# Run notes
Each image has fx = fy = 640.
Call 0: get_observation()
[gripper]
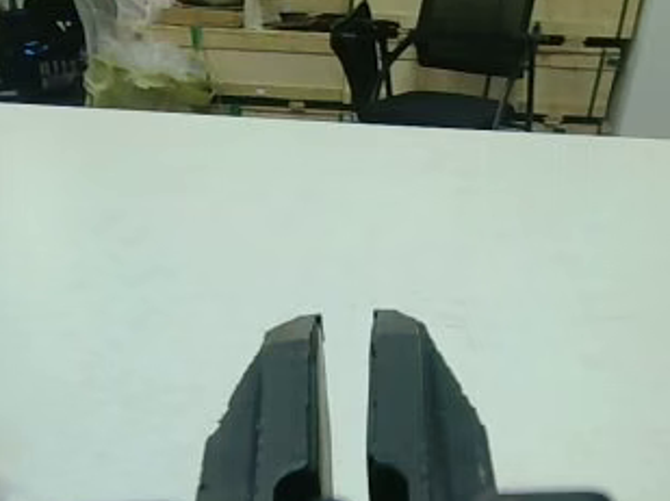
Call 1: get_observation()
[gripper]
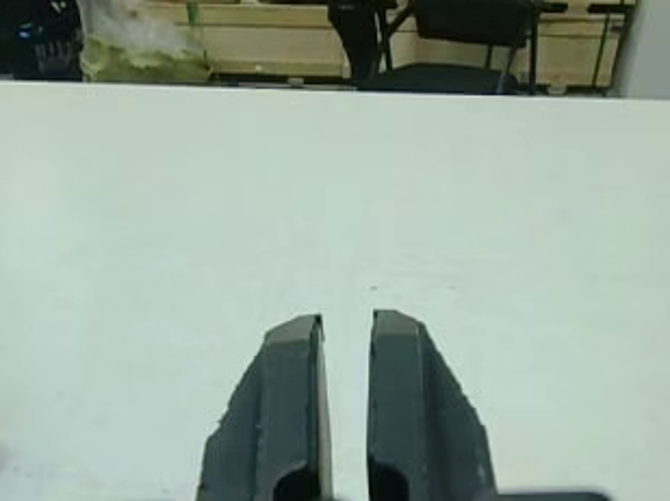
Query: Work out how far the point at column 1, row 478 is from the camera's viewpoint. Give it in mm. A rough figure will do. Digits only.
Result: 196
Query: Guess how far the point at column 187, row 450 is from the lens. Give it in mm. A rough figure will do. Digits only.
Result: 207
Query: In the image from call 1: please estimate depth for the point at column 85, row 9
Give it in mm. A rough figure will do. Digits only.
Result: 2928
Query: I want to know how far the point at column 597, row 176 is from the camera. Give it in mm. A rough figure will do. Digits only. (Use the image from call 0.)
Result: 533
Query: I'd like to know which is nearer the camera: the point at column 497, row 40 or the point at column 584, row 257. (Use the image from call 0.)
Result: point at column 584, row 257
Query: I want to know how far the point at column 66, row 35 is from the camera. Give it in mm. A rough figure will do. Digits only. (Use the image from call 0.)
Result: 4204
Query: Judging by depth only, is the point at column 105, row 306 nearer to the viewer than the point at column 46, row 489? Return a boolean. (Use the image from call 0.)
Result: False
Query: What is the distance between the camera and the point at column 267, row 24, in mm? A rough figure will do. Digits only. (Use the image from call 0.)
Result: 3173
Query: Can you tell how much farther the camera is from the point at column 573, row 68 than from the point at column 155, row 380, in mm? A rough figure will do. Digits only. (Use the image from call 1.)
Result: 2681
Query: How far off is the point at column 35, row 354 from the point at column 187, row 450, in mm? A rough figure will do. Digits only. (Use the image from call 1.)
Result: 92
